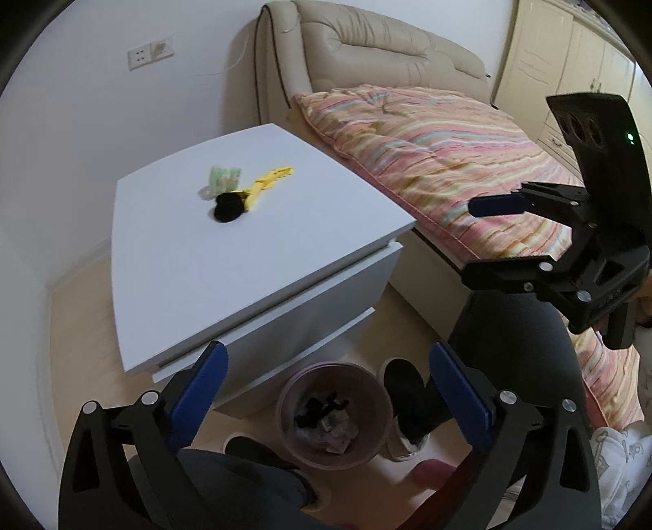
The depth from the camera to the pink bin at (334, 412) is 530 mm.
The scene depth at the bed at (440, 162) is 510 mm.
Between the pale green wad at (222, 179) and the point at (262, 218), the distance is 79 mm.
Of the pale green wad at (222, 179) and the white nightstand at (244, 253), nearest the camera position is the white nightstand.
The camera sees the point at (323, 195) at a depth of 301 mm.
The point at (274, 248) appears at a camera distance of 242 mm.
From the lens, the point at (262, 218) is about 268 mm away.
